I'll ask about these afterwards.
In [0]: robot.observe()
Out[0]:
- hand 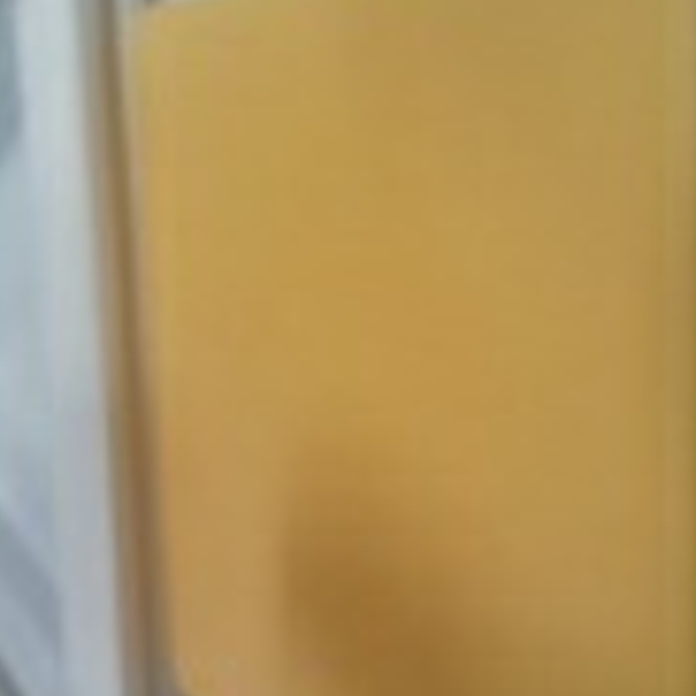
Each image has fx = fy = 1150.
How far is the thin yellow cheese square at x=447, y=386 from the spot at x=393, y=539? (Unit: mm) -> 12 millimetres
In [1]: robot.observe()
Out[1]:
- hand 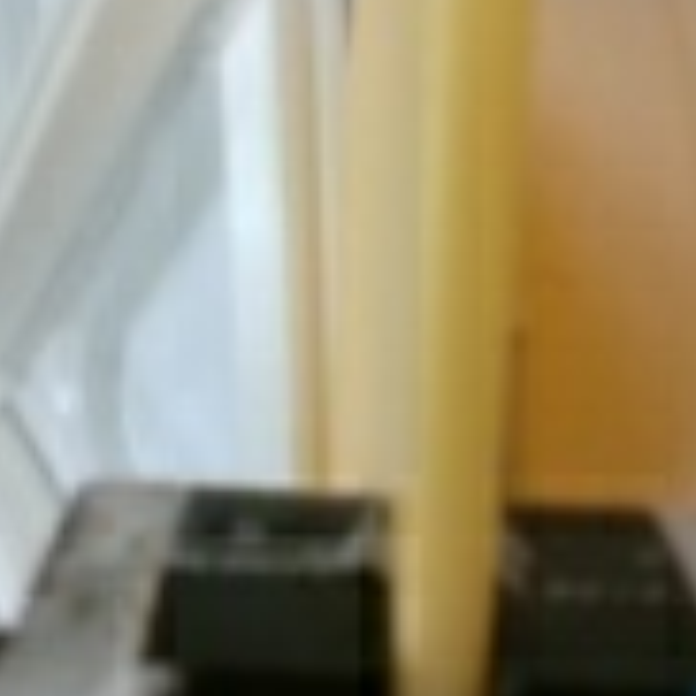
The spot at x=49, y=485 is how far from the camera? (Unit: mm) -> 153 millimetres
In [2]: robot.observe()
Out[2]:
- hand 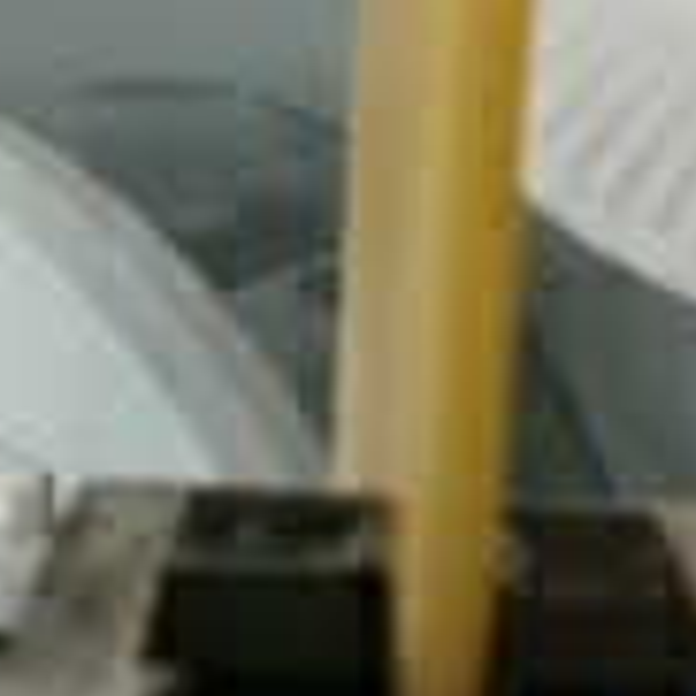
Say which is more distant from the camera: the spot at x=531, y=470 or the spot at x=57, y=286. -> the spot at x=531, y=470
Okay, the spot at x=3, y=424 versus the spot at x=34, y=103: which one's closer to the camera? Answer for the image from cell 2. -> the spot at x=3, y=424
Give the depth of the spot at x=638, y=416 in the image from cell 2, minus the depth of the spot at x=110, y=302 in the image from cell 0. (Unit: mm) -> 125 millimetres
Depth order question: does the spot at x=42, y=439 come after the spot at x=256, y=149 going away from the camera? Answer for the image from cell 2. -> no
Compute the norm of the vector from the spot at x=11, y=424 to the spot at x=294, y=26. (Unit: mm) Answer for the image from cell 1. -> 79 millimetres
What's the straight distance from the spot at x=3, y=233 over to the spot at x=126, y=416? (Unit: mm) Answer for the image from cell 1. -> 27 millimetres
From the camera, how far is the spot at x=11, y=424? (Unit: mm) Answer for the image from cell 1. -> 158 millimetres
